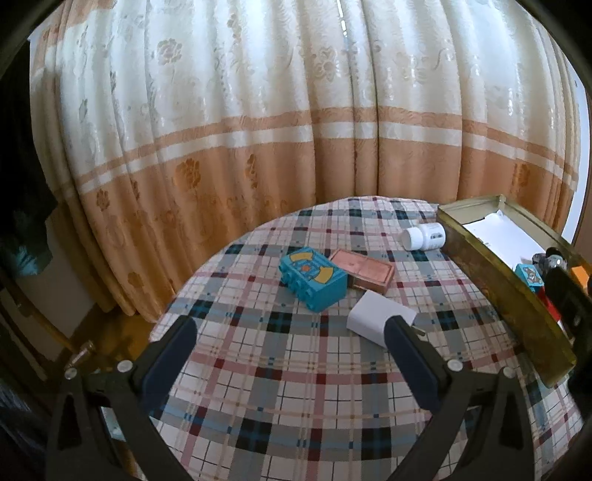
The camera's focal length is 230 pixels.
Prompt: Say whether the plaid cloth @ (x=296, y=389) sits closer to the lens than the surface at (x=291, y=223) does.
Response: Yes

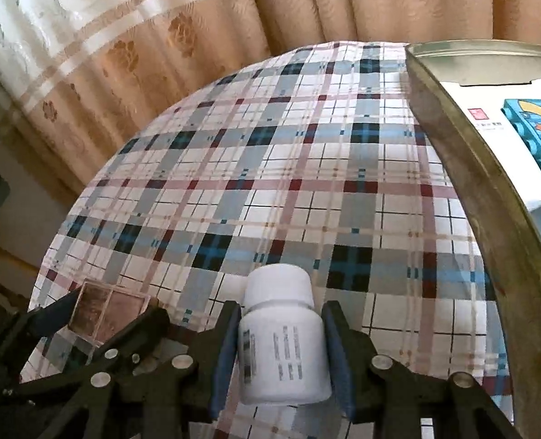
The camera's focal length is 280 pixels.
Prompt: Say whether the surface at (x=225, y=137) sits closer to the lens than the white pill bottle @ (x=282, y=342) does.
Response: No

